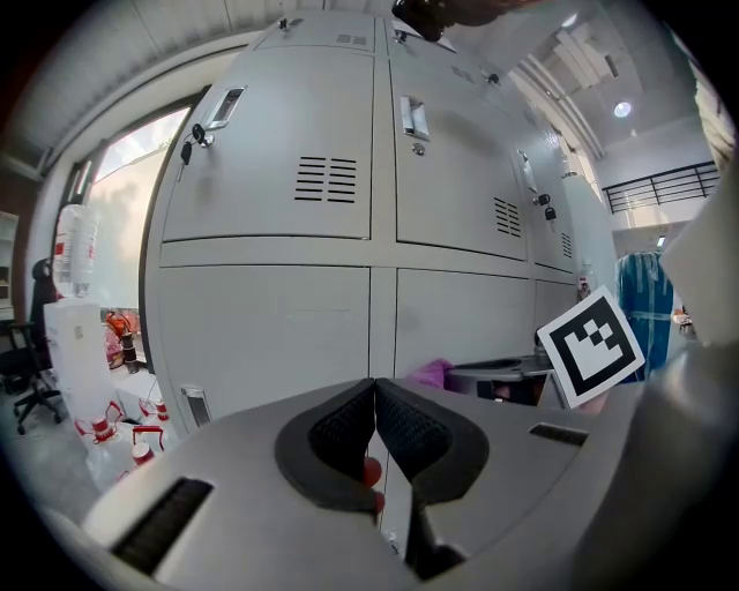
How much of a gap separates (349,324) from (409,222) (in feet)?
0.447

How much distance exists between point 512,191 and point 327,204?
325mm

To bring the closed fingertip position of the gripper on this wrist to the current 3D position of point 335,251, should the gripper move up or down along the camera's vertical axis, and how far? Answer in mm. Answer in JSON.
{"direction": "up", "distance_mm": 99}

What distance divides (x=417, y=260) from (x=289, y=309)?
0.151m

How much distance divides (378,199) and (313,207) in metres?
0.073

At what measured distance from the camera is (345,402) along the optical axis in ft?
0.256

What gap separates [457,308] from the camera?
0.212 m

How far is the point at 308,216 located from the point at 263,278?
0.261 feet

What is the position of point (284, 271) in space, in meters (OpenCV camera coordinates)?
(-0.087, -0.023, 0.165)

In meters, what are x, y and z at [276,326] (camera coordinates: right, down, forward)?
(-0.096, 0.032, 0.165)

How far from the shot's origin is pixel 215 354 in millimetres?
149

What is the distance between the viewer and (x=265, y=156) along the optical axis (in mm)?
153

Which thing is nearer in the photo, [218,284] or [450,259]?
[218,284]

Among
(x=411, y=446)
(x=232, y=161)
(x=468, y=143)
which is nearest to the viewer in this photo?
(x=411, y=446)

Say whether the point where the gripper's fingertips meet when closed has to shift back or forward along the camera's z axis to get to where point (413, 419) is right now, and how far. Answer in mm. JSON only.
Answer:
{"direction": "back", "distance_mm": 40}

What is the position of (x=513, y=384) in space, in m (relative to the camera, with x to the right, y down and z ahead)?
(0.129, 0.082, 0.122)

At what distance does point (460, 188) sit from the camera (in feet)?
0.689

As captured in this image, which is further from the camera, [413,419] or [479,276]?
[479,276]

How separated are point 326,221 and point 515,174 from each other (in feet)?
1.233

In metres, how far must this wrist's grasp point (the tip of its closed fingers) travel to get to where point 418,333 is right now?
0.103

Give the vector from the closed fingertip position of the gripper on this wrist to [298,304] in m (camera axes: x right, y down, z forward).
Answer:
(-0.081, -0.044, 0.059)

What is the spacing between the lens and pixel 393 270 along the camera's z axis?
191mm

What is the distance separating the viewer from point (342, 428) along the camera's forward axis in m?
0.071

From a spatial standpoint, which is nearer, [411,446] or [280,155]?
[411,446]

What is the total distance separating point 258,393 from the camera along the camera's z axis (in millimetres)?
160

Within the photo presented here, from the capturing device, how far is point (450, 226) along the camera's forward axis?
207 mm

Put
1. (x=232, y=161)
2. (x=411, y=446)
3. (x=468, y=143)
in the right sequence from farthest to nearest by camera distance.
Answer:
(x=468, y=143)
(x=232, y=161)
(x=411, y=446)
